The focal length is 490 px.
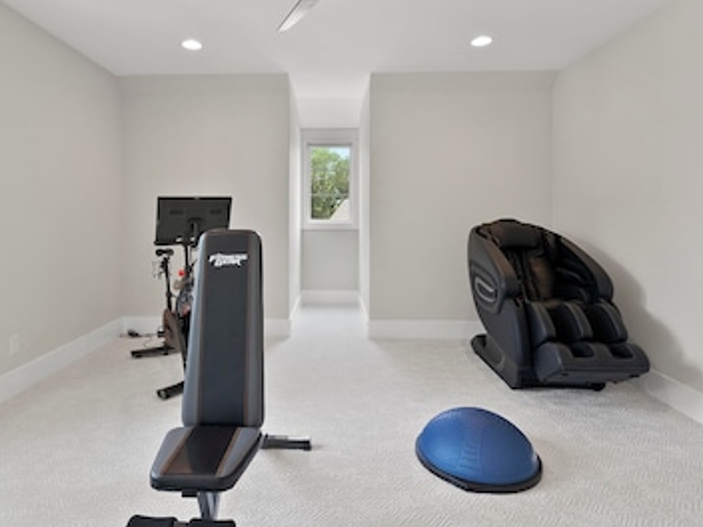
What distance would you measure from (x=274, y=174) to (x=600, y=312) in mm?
2961

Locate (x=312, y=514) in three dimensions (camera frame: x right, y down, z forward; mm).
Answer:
(-165, 959, 2005)

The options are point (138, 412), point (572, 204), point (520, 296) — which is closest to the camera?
point (138, 412)

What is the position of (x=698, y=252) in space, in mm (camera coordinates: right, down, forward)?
(1962, -88, 2962)

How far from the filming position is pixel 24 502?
6.48 ft

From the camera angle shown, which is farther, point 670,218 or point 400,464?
point 670,218

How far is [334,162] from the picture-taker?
22.8 feet

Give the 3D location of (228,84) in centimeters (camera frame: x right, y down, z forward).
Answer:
(-121, -176, 452)

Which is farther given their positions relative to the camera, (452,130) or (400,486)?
(452,130)

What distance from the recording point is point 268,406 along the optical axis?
3102mm

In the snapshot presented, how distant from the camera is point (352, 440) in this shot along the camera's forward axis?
2.67 m

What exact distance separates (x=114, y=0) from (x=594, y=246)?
3.91m

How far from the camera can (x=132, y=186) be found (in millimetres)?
4609

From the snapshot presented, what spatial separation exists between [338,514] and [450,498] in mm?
481

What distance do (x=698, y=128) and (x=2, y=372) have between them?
4.36 m

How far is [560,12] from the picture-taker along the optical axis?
316 cm

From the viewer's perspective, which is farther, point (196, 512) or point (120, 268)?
point (120, 268)

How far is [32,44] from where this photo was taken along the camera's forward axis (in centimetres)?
308

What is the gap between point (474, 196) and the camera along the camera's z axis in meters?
4.74

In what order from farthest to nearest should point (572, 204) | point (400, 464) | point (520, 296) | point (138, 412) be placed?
1. point (572, 204)
2. point (520, 296)
3. point (138, 412)
4. point (400, 464)

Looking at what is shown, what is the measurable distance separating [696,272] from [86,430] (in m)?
3.53

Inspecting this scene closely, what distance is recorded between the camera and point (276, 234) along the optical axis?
4742mm

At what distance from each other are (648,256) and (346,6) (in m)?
2.57
